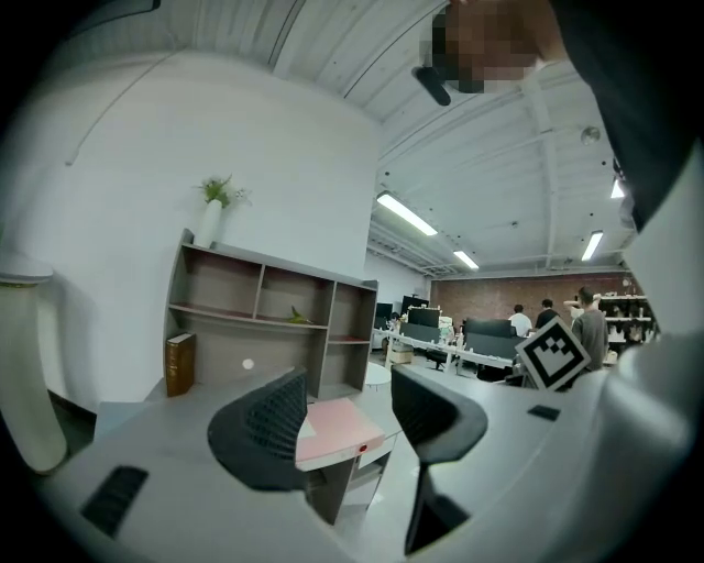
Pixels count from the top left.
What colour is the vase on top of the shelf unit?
The vase is white.

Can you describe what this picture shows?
A wide-angle view past two dark gripper fingers shows a desk shelf with a brown book and a vase of greenery on top, a pink item between the fingers, and an office with desks and people in the background.

Estimate the camera's range to the pink folder located at (336, 427). Reply in plain English.
The camera is 414mm from the pink folder located at (336, 427).

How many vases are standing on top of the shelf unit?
Just one.

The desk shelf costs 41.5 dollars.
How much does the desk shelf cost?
The desk shelf costs 41.5 dollars.

camera to the spot at (457, 225) distance pls
Reply in plain English.
Roughly 2602mm.

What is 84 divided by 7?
84 divided by 7 is 12.

What is the distance between the camera and the spot at (271, 378)? Reply in plain English.
The depth is 83mm.

